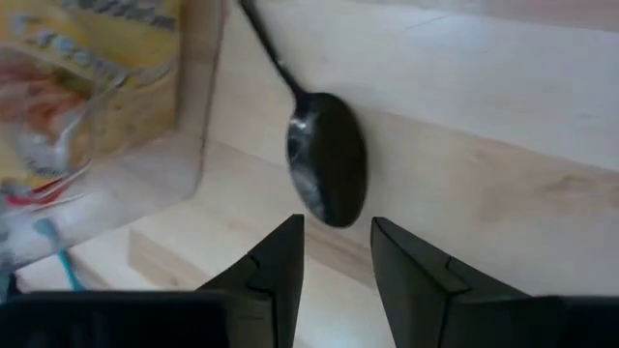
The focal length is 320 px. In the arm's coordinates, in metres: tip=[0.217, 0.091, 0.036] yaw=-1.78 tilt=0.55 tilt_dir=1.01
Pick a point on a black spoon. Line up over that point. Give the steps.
Black spoon: at (327, 173)
Spot straight below the gripper: (382, 198)
Gap right in the image ≈ -0.018 m
Gap up in the image ≈ 0.014 m
Image right, in the arm's axes = (cos(yaw), sin(yaw)) = (cos(-1.78), sin(-1.78)) = (-0.208, -0.978)
Image up, in the arm's axes = (-sin(yaw), cos(yaw)) = (0.978, -0.208)
Move = gap right × image right + gap up × image up = -0.018 × (-0.208, -0.978) + 0.014 × (0.978, -0.208) = (0.017, 0.015) m
New position = tip + move = (0.217, 0.091) + (0.017, 0.015) = (0.234, 0.106) m
Distance to move = √(0.017² + 0.015²) = 0.023 m
Lined up to begin with (within 0.02 m)? 0.023 ≥ 0.02, so no
